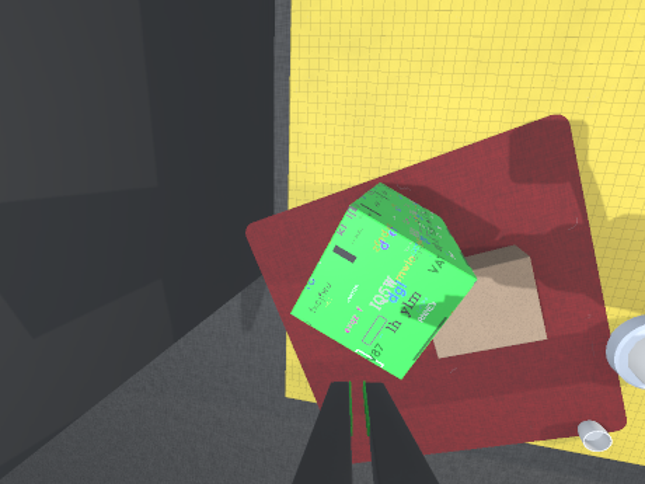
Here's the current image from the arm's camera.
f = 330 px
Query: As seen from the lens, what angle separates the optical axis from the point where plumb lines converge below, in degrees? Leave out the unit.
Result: 20
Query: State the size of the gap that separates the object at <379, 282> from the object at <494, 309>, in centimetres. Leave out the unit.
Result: 1
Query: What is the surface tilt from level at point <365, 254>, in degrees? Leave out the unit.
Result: 0
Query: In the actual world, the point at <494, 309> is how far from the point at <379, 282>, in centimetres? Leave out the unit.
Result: 22
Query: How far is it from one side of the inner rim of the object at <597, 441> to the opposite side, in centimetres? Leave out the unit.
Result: 3
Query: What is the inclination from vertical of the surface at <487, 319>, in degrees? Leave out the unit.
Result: 90
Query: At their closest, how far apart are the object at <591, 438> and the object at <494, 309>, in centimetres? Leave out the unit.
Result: 16
